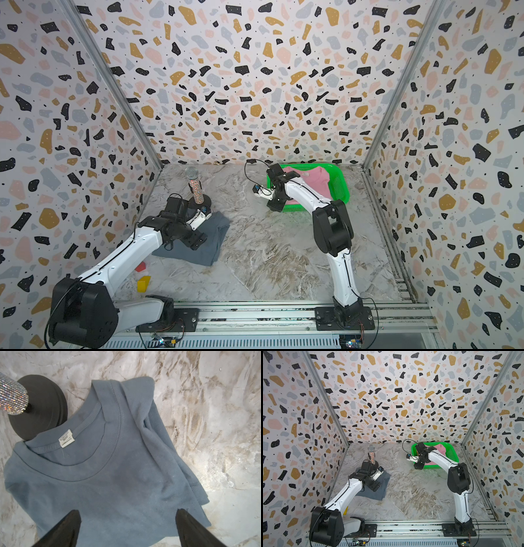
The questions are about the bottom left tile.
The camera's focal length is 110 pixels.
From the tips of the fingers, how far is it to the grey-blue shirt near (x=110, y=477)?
0.083 m.

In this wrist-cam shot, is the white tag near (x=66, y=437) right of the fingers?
No.

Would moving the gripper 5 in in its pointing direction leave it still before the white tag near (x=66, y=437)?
No.

